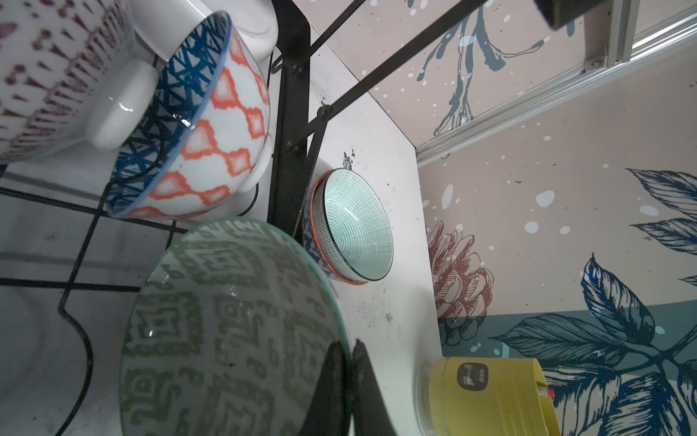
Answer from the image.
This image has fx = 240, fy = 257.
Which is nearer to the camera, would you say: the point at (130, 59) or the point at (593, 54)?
From the camera's viewpoint, the closer of the point at (130, 59) and the point at (593, 54) is the point at (130, 59).
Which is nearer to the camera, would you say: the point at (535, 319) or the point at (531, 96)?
From the camera's viewpoint, the closer of the point at (535, 319) and the point at (531, 96) is the point at (535, 319).
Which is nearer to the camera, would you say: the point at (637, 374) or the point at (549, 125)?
From the camera's viewpoint, the closer of the point at (637, 374) and the point at (549, 125) is the point at (637, 374).
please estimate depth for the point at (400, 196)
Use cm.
The point at (400, 196) sits 52.0 centimetres from the camera.
